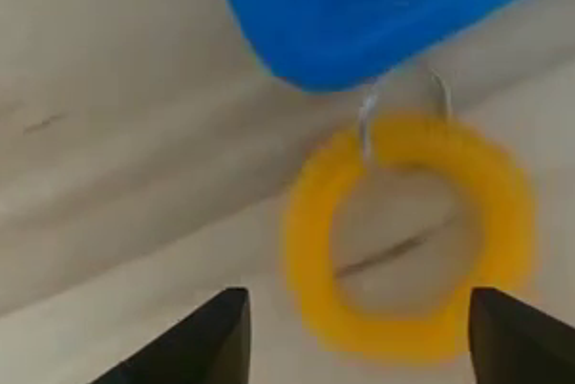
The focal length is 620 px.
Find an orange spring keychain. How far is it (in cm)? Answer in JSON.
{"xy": [402, 140], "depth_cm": 12.8}
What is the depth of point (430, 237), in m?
0.14
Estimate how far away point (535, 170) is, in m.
0.13
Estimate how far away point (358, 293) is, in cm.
13.7
